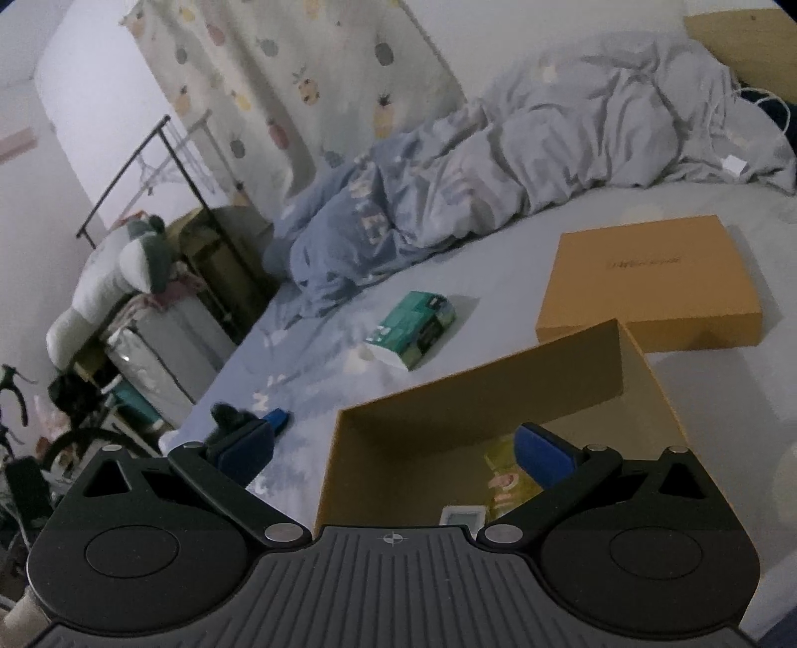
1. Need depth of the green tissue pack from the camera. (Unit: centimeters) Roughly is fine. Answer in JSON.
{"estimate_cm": 55}
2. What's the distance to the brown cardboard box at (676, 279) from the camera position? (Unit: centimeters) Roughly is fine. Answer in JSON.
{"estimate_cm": 34}
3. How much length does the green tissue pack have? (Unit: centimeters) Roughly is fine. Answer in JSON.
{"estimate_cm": 13}
